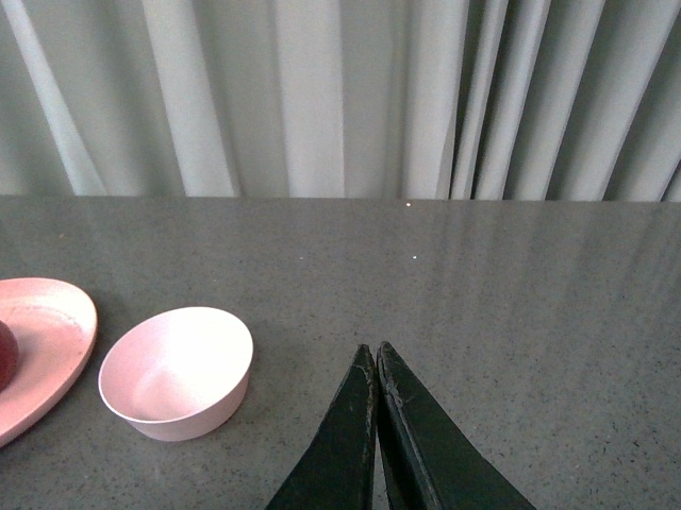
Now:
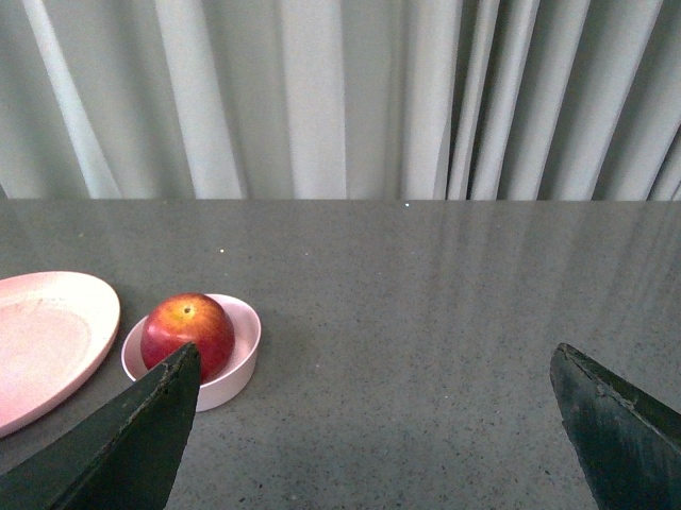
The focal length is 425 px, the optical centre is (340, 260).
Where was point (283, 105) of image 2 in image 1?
[278, 99]
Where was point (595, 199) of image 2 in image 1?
[607, 199]
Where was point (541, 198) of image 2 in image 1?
[549, 198]
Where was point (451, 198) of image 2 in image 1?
[455, 197]
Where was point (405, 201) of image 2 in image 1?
[407, 200]
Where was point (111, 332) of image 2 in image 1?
[86, 346]
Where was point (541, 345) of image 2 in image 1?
[553, 363]
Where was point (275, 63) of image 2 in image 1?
[268, 53]
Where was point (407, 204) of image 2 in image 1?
[408, 204]
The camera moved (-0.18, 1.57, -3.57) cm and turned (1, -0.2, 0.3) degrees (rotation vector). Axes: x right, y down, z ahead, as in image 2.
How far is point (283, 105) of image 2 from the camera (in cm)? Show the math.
In image 1: (278, 99)
Lens distortion: small
Corrected for the turn = (278, 99) rotated by (-1, 0.2, -0.3) degrees = (279, 108)
Disparity in x = 279 - 283 = -4 px, too small to triangulate
Depth by eye ≈ 66.3 cm
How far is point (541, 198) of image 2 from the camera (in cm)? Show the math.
In image 1: (549, 198)
Lens distortion: small
Corrected for the turn = (549, 198) rotated by (-1, 0.2, -0.3) degrees = (550, 204)
Disparity in x = 550 - 541 = 9 px, too small to triangulate
Depth by eye ≈ 74.4 cm
